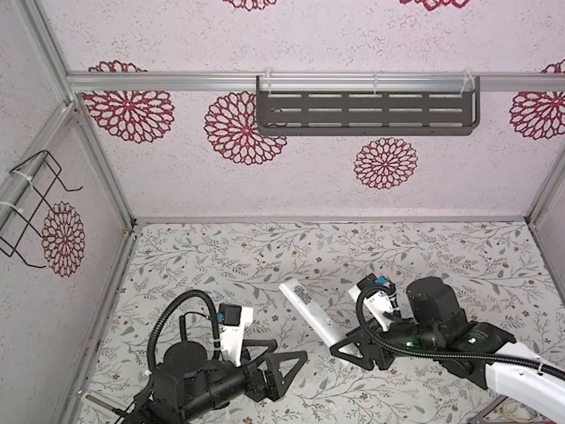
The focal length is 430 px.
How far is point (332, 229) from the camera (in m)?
1.221
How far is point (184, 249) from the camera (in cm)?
117.1
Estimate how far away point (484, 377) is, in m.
0.573
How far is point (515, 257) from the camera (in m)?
1.157
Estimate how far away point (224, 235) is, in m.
1.206
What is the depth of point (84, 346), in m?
1.036
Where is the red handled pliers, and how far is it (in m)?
(478, 423), 0.855 m
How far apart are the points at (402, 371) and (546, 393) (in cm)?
44.8
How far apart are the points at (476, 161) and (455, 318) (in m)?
0.662
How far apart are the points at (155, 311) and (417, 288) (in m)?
0.663
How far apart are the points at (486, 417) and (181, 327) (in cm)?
63.2
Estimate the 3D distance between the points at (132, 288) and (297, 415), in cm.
53.1
